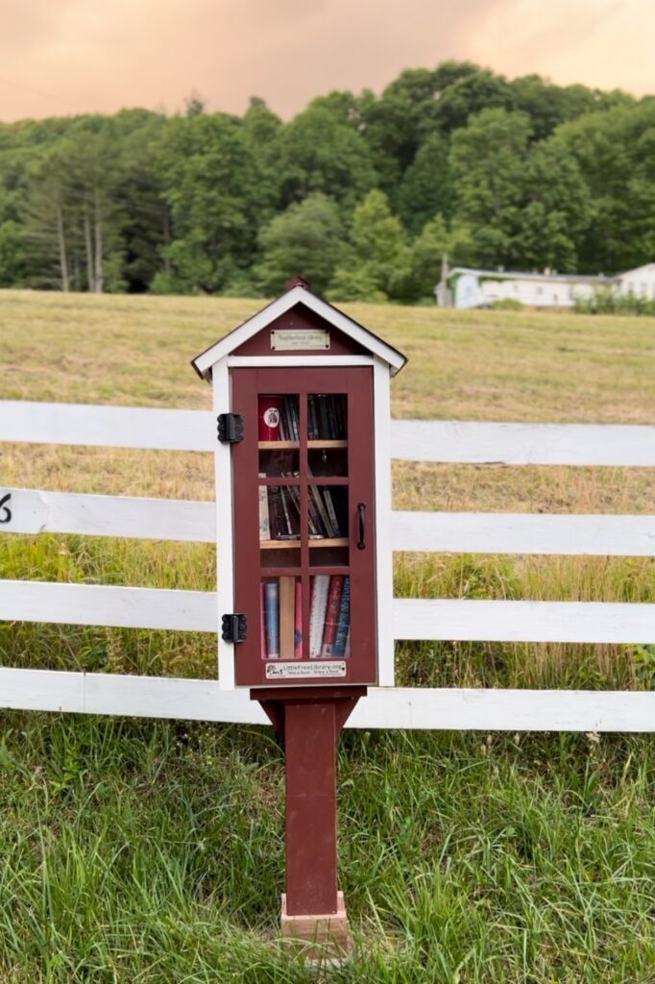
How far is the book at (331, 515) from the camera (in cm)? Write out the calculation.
Edges: (325, 488), (337, 537)
Real span ≈ 14.1 cm
Apparent span = √((337 - 325)² + (537 - 488)²) = 50 px
Focal length ≈ 970 px
Depth = focal length · real span / apparent span = 970 · 14.1 / 50 = 273.5 cm
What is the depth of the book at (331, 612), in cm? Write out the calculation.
Edges: (337, 575), (326, 658)
Real span ≈ 23.1 cm
Apparent span = √((337 - 326)² + (658 - 575)²) = 84 px
Depth = focal length · real span / apparent span = 970 · 23.1 / 84 = 266.8 cm
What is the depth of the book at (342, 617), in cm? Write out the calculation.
Edges: (348, 577), (337, 657)
Real span ≈ 22.3 cm
Apparent span = √((348 - 337)² + (657 - 577)²) = 81 px
Depth = focal length · real span / apparent span = 970 · 22.3 / 81 = 267.0 cm
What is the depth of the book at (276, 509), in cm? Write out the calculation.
Edges: (276, 486), (279, 539)
Real span ≈ 15.0 cm
Apparent span = √((279 - 276)² + (539 - 486)²) = 53 px
Depth = focal length · real span / apparent span = 970 · 15.0 / 53 = 274.5 cm
